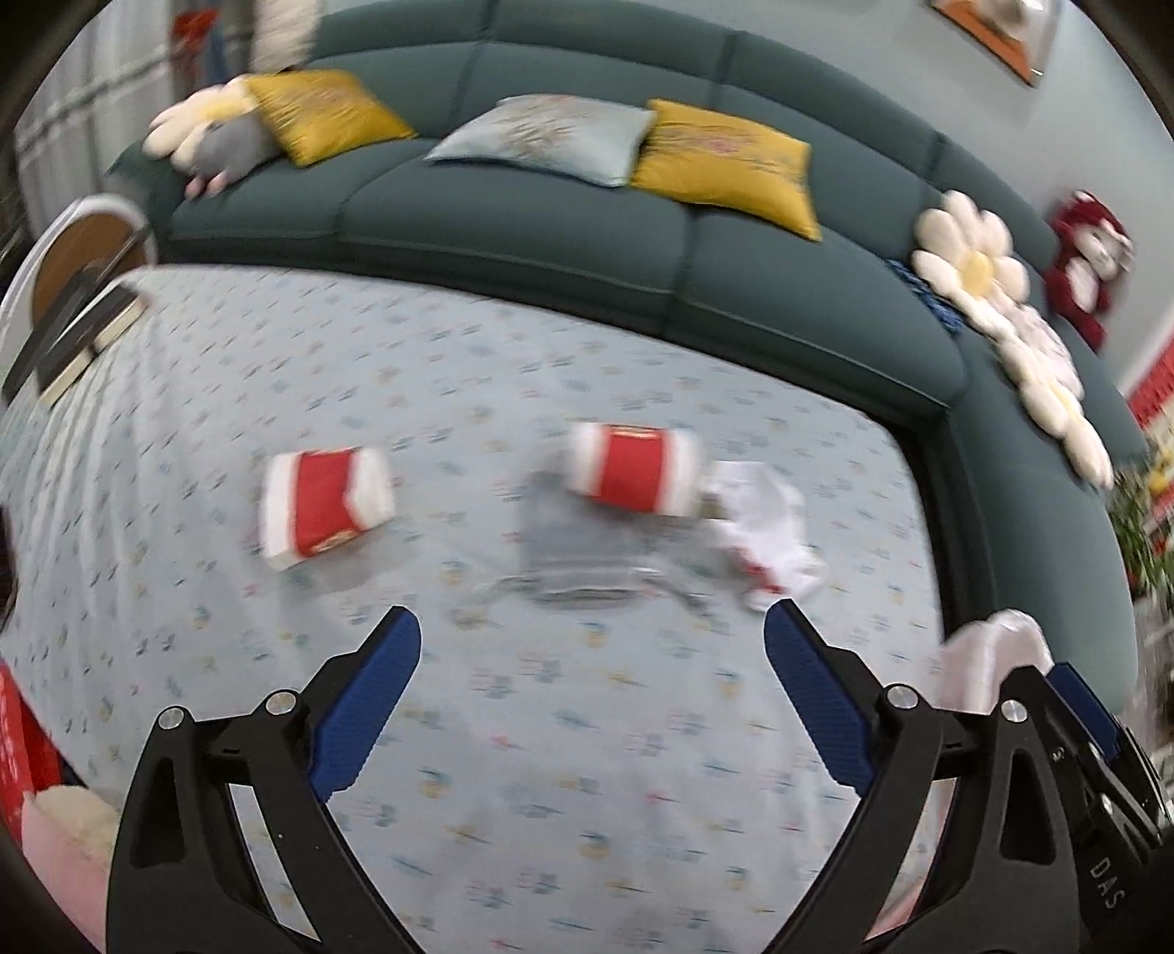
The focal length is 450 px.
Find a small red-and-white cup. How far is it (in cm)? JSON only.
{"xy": [629, 468], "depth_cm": 29.9}
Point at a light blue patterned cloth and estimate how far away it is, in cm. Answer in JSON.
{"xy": [613, 780], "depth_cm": 21.8}
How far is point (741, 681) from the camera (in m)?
0.264
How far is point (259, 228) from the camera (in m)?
0.700
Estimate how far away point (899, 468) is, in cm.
41.2
